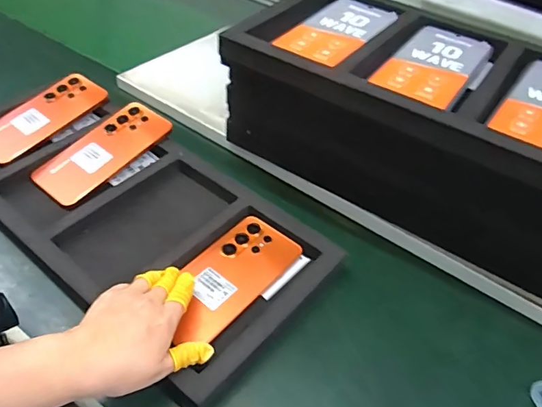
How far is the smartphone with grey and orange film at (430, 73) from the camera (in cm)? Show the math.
Opposite edges: (368, 82), (492, 49)
Real size across the line of sight ≈ 12.9 cm
Size in the image = √((492 − 368)² + (82 − 49)²) = 128 px
Focal length ≈ 450 px
Distance = focal length × real size ÷ size in the image = 450 × 12.9 ÷ 128 = 45.4 cm
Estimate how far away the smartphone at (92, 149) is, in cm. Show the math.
Opposite edges: (47, 194), (159, 114)
Real size across the line of sight ≈ 17.0 cm
Size in the image = √((159 − 47)² + (194 − 114)²) = 138 px
Distance = focal length × real size ÷ size in the image = 450 × 17.0 ÷ 138 = 55.4 cm
